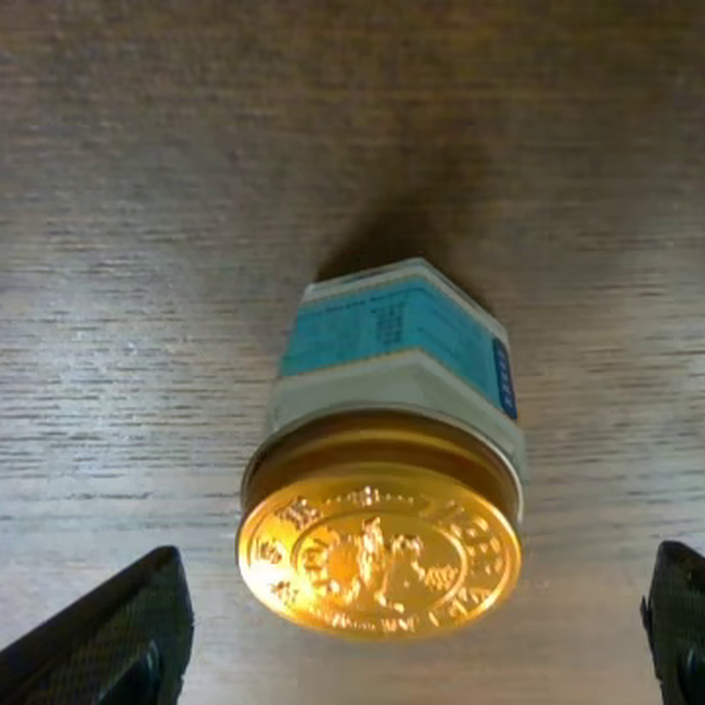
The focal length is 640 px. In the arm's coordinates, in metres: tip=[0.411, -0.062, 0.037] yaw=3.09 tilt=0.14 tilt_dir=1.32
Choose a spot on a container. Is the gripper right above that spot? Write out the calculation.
Container: pixel (380, 488)
Where the gripper would land: (418, 578)
Gap right in the picture ~ -0.004 m
Gap up in the picture ~ 0.023 m
Picture right, in the arm's axes = (cos(yaw), sin(yaw)) = (cos(3.09), sin(3.09)) = (-0.999, 0.052)
Picture up, in the arm's axes = (-sin(yaw), cos(yaw)) = (-0.052, -0.999)
Move = gap right * picture right + gap up * picture up = -0.004 * (-0.999, 0.052) + 0.023 * (-0.052, -0.999) = (0.003, -0.023) m
Target = tip + move = (0.411, -0.062) + (0.003, -0.023) = (0.414, -0.085) m
Distance to move = sqrt(0.003**2 + (-0.023)**2) = 0.023 m
Lined up (within 0.02 m)? 0.023 >= 0.02, so no
